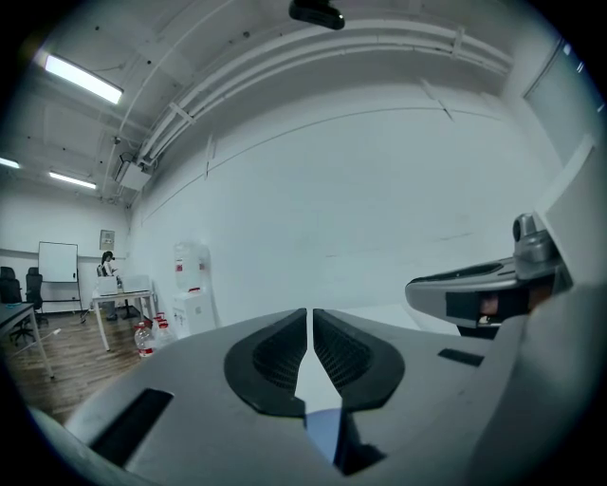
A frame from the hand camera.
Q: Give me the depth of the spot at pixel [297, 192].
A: 0.96 m.
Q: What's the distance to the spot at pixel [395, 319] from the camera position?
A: 0.51 m.
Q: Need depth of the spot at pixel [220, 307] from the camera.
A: 1.11 m.
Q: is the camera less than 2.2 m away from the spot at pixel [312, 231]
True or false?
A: True.
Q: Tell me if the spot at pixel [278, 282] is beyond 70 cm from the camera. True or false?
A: True.
